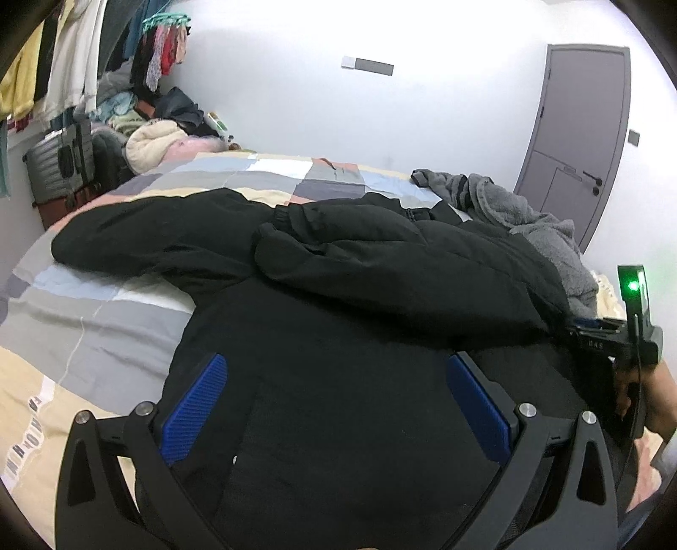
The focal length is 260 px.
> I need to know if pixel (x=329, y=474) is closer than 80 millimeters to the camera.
no
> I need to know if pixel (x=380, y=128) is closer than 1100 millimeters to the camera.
no
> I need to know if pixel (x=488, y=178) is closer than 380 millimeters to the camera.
no
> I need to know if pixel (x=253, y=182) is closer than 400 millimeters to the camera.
no
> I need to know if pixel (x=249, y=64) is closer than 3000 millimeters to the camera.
yes
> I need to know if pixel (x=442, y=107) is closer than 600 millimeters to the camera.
no
